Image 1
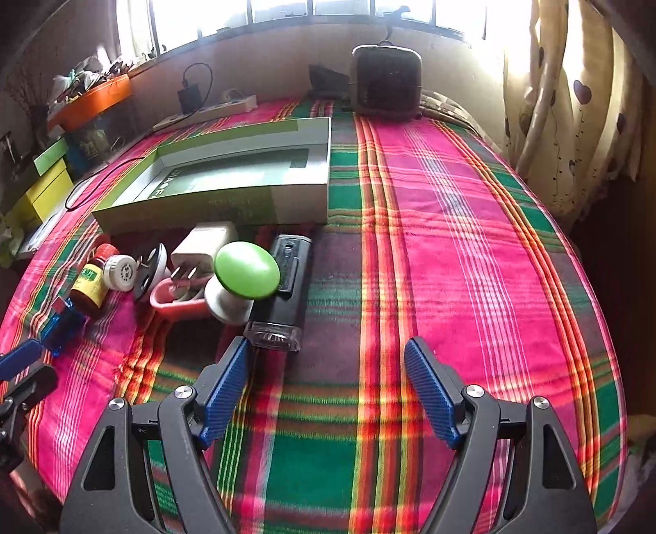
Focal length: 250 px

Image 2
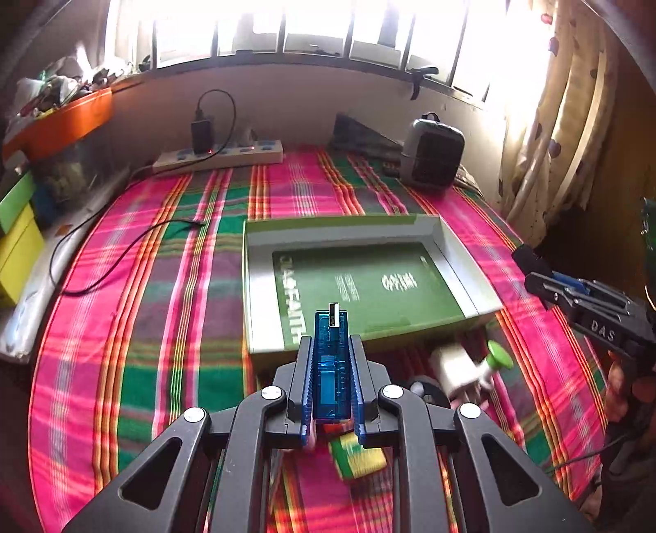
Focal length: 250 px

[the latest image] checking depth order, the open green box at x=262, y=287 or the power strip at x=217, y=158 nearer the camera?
The open green box.
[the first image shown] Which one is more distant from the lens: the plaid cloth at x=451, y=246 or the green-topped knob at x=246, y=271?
The plaid cloth.
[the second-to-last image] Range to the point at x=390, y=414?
Approx. 4.0 in.
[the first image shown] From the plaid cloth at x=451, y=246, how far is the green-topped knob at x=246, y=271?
Approx. 5.5 in.
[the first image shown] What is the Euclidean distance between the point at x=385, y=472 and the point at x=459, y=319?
Approx. 3.7 in.
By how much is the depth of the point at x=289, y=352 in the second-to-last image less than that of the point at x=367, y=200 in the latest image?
9.9 in.
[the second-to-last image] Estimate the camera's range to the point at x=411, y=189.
Approx. 8.3 in.
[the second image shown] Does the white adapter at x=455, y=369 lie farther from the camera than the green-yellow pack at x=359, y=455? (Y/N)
Y.
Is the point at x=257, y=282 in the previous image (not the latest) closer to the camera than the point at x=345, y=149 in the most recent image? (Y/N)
Y.
